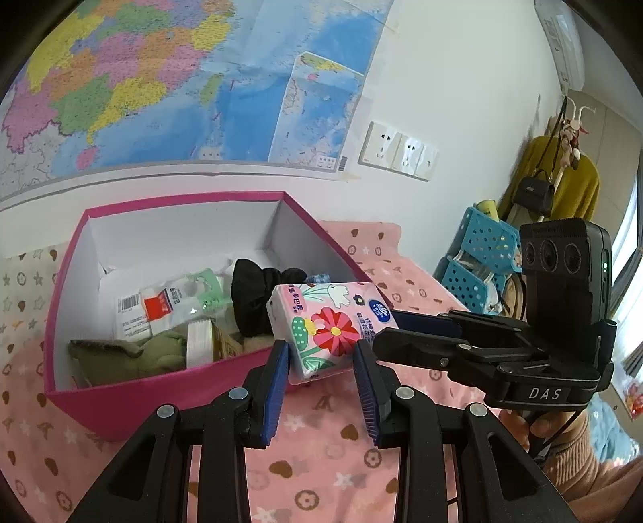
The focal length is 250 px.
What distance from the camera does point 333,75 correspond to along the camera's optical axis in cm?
28.2

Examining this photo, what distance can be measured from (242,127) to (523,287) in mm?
1445

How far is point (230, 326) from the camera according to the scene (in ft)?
0.781

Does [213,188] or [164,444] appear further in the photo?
[213,188]

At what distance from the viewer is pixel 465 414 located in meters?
0.065

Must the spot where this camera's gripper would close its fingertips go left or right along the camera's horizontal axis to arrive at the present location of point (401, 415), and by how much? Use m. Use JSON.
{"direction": "right", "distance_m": 0.027}

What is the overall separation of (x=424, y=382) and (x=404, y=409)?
0.839 feet

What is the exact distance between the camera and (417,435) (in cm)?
5.8

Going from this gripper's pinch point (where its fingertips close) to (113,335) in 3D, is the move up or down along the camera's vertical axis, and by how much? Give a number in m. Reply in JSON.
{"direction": "down", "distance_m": 0.023}

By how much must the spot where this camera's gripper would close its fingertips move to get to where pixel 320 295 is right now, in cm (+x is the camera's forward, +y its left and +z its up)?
(0.6, 0.1, 2.8)

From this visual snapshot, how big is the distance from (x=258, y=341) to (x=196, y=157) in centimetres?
25.5

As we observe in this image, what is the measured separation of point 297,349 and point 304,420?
0.482ft

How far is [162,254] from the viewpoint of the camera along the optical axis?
0.977 ft

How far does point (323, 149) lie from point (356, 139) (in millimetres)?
68

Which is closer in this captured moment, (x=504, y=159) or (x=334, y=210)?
(x=334, y=210)

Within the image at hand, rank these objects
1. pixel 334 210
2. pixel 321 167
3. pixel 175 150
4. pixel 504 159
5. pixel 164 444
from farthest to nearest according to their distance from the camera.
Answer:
pixel 504 159 → pixel 334 210 → pixel 321 167 → pixel 175 150 → pixel 164 444

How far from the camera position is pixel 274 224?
38.0 cm

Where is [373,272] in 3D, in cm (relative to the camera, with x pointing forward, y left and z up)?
(46.6, -9.8, 2.0)

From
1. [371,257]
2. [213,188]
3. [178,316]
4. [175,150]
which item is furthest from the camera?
[371,257]

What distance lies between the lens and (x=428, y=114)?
412 mm

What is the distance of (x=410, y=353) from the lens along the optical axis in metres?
0.116

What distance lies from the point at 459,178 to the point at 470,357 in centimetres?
71.2

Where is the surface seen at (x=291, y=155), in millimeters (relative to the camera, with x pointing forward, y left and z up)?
(350, 48, 198)

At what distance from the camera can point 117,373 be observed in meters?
0.131

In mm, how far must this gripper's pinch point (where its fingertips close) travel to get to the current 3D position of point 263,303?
128

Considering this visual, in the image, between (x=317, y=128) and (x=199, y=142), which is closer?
(x=199, y=142)

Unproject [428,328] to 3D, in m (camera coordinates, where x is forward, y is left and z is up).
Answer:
(0.155, -0.072, -0.031)
